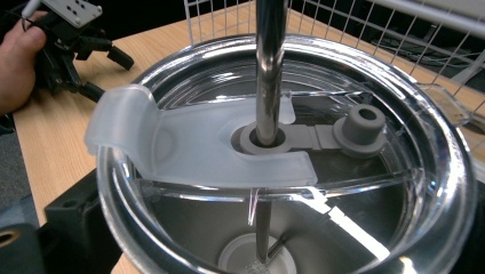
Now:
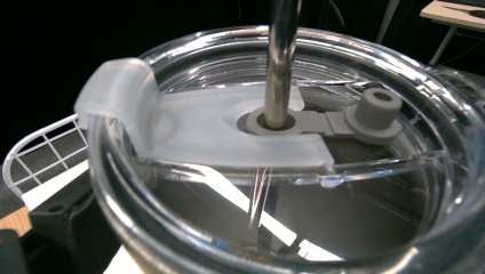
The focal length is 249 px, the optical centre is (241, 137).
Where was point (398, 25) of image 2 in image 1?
out of view
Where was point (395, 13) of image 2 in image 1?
out of view
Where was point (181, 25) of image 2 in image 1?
out of view
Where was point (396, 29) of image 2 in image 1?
out of view
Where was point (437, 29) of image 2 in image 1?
out of view
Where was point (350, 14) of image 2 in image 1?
out of view
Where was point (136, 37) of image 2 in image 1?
out of view
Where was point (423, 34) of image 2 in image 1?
out of view
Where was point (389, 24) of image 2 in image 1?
out of view
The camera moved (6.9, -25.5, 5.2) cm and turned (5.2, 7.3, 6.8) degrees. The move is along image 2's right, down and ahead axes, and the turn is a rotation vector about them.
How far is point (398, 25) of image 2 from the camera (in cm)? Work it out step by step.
In image 1: out of view, so can't triangulate
Estimated depth: about 156.0 cm
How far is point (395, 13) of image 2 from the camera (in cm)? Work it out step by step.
In image 1: out of view, so can't triangulate
Estimated depth: about 153.0 cm
